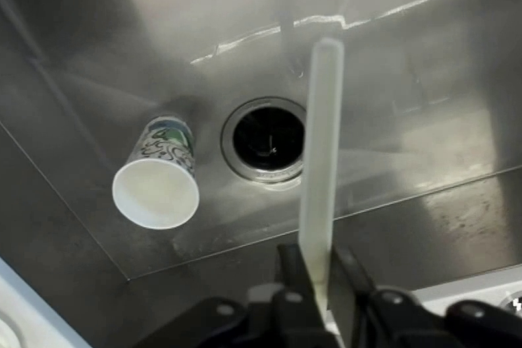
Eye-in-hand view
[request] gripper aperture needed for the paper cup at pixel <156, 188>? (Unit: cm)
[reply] Around 7.9 centimetres
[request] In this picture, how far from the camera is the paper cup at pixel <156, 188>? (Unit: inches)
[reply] Around 19.6 inches
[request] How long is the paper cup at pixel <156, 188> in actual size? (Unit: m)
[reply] Around 0.121 metres
